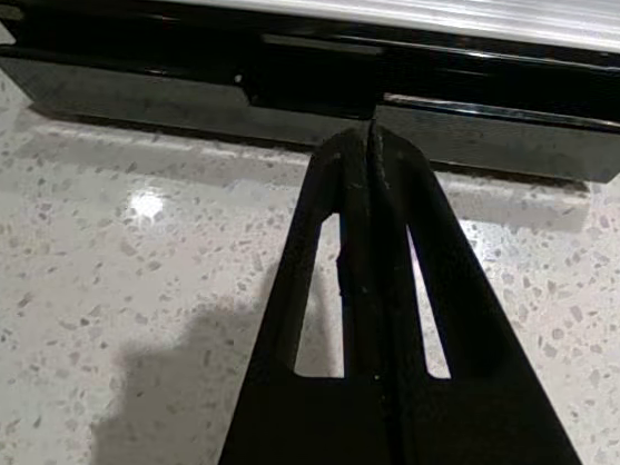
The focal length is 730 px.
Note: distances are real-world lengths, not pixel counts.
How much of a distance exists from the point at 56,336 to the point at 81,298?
0.016m

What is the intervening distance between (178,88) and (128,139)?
2.25 inches

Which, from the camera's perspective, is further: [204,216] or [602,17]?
[204,216]

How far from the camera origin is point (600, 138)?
0.224 metres

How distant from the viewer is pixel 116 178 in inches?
10.98

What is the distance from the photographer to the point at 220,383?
0.839 ft

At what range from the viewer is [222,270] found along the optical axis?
267 millimetres

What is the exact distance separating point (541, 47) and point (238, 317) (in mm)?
137

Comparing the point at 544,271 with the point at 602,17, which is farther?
the point at 544,271

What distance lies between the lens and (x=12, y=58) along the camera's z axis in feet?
0.759

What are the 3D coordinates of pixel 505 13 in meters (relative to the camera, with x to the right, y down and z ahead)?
(0.060, -0.067, 0.220)

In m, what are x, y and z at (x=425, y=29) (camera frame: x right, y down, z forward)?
(0.035, -0.062, 0.218)

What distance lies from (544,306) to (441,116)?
83 millimetres

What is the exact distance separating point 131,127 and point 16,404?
110 millimetres

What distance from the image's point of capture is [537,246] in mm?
268

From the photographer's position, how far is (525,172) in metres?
0.260

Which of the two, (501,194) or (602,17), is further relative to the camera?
(501,194)

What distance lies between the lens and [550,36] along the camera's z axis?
0.217m

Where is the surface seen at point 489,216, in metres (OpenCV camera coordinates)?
(0.067, -0.006, 0.271)

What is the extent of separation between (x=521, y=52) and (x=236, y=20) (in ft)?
0.284

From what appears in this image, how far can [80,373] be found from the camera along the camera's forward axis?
0.847 feet
